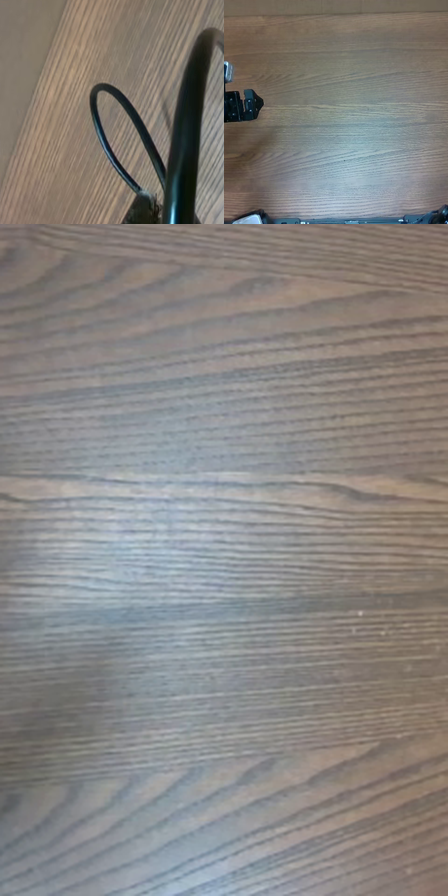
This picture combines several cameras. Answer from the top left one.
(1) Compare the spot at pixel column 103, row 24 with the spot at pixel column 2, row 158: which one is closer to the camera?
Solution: spot at pixel column 103, row 24
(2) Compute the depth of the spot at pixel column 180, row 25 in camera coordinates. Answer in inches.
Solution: 9.7
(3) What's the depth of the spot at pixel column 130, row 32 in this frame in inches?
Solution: 11.2
